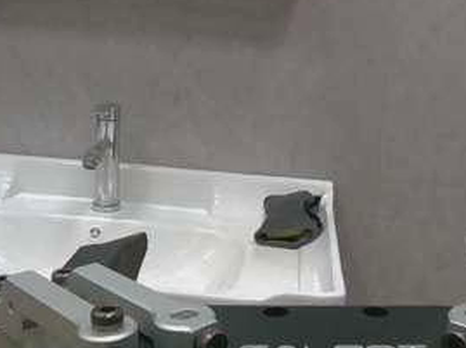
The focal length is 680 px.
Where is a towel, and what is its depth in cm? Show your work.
Position in the image: (290, 217)
Opposite edges: (264, 219), (323, 219)
Apparent size = 323 − 264 = 59 px
Physical size ≈ 9.6 cm
Depth = focal length × physical size / apparent size = 680 × 9.6 / 59 = 110.6 cm
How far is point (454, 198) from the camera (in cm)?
123.7
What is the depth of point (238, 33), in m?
1.222
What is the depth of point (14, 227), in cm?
115.3
